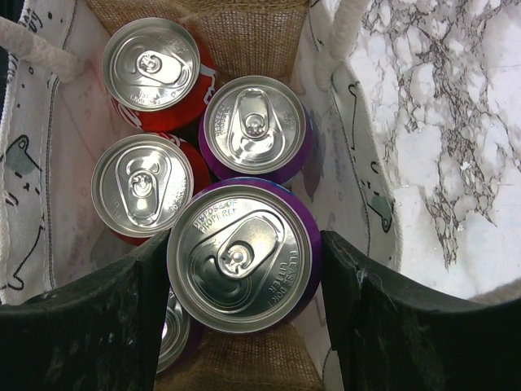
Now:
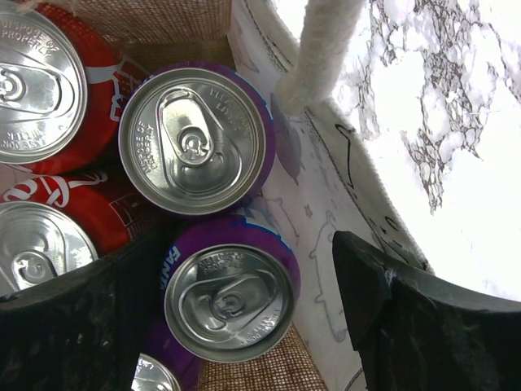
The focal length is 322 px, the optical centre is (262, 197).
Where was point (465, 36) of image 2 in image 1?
[476, 121]
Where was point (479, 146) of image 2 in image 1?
[492, 213]
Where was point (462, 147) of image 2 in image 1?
[476, 210]
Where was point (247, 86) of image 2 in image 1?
[300, 94]
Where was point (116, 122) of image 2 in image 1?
[206, 104]
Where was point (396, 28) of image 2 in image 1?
[418, 106]
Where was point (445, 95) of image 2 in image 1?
[460, 164]
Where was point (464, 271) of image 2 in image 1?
hidden
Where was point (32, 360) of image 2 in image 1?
on the gripper
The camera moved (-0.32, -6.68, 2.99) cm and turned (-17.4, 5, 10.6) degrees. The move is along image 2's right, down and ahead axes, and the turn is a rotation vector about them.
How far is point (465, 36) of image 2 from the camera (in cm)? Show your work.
In image 1: (476, 121)
Lens distortion: small
Without the rotation = (476, 121) rotated by (17.4, -5, -10.6) degrees = (437, -27)
Parallax in y = -27 − 36 = -63 px
Pixels from centre = -27 − 197 = -224 px
Depth = (focal length × move down − pixels from centre × move ahead) / parallax = (322 × (-6.68) − (-224) × 2.99) / (-63) = (-2150.96 − (-669.76)) / (-63) = -1481.2 / (-63) = 23.5 cm
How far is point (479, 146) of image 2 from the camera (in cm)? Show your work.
In image 1: (492, 213)
Lens distortion: small
Without the rotation = (492, 213) rotated by (17.4, -5, -10.6) degrees = (452, 75)
Parallax in y = 75 − 146 = -71 px
Pixels from centre = 75 − 197 = -122 px
Depth = (focal length × move down − pixels from centre × move ahead) / parallax = (322 × (-6.68) − (-122) × 2.99) / (-71) = (-2150.96 − (-364.78)) / (-71) = -1786.18 / (-71) = 25.2 cm
